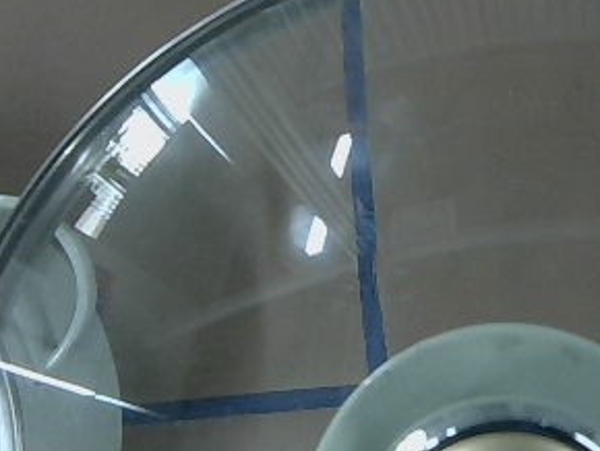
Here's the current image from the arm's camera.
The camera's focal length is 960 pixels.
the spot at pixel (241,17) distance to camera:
21.3 centimetres
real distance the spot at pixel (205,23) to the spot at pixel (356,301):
27.4 centimetres
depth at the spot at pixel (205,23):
21.1 centimetres
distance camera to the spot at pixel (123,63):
49.3 centimetres
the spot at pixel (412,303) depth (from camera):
46.7 centimetres
